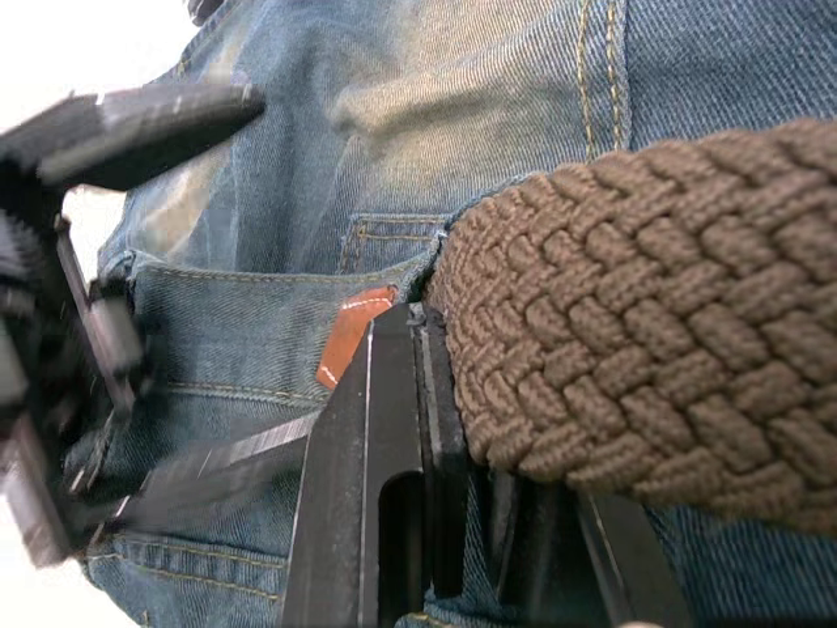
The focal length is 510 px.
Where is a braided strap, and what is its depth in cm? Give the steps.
Location: (637, 304)
Opposite edges: (632, 155), (632, 496)
Apparent size = 496 - 155 = 341 px
Physical size ≈ 3.9 cm
Depth = focal length * physical size / apparent size = 510 * 3.9 / 341 = 5.8 cm
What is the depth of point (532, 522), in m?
0.061
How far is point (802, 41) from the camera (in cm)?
9.9
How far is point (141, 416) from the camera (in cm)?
15.3
